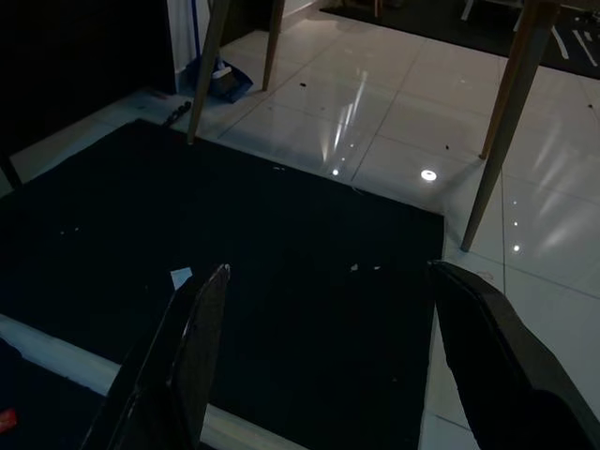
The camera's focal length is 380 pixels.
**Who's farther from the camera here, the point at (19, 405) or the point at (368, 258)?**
The point at (368, 258) is deeper.

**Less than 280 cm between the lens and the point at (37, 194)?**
Yes

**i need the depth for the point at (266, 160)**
Estimated at 139.1 cm.

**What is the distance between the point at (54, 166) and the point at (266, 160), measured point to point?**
I get 69.1 cm.

